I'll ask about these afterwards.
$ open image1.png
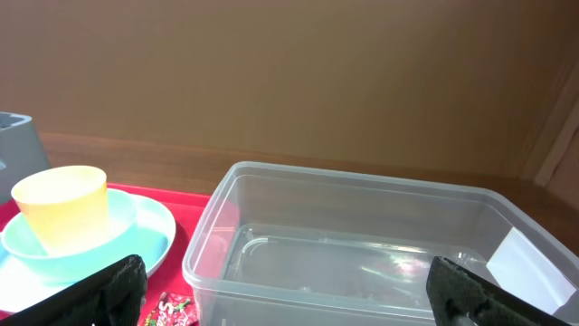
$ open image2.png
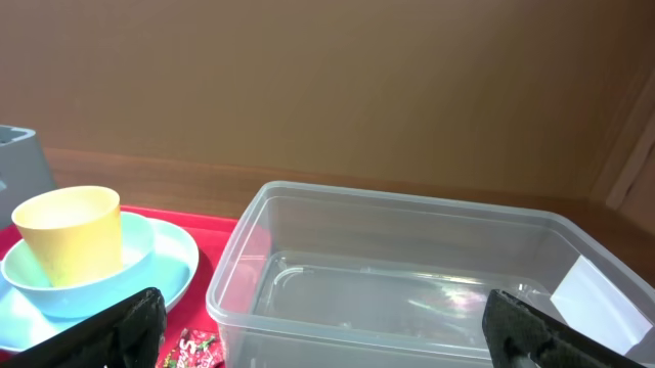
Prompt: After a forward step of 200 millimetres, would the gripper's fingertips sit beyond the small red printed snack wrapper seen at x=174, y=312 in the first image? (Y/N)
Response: Y

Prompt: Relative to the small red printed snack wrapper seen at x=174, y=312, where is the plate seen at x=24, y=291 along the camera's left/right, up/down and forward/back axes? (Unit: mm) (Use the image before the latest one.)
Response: 148 millimetres left, 13 millimetres up, 15 millimetres forward

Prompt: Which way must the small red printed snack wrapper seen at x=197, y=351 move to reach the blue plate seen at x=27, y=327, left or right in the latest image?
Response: Left

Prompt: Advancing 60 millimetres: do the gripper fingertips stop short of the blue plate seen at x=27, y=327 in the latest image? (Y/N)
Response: Y

